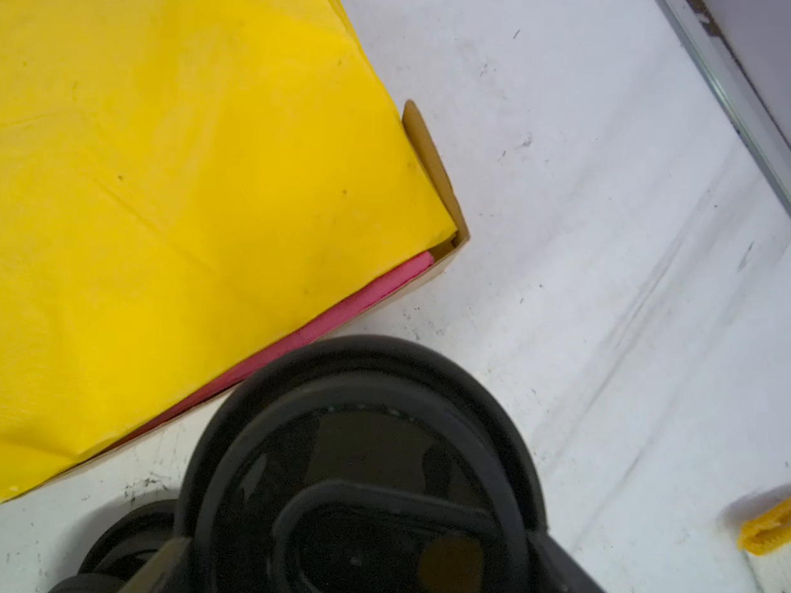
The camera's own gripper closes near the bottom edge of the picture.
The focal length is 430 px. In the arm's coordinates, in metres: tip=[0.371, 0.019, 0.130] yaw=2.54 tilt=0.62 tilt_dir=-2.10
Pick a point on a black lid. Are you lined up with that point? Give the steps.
Black lid: pixel (360, 536)
Spot straight below the gripper: (357, 560)
Offset right in the picture ≈ 0.002 m
Offset up in the picture ≈ 0.006 m
Picture right, in the arm's axes = (cos(yaw), sin(yaw)) = (cos(2.54), sin(2.54)) = (-0.824, 0.566)
Picture up, in the arm's axes = (-sin(yaw), cos(yaw)) = (-0.566, -0.824)
Move = offset right · picture right + offset up · picture up = 0.002 · (-0.824, 0.566) + 0.006 · (-0.566, -0.824) = (-0.005, -0.004) m
New position = tip + move = (0.371, 0.019) + (-0.005, -0.004) = (0.366, 0.015) m
Distance to move = √((-0.005)² + (-0.004)²) = 0.006 m
Lined up (within 0.02 m)? 0.006 < 0.02, so yes
